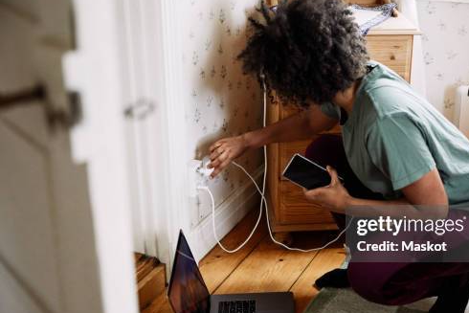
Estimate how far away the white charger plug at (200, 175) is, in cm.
193.0
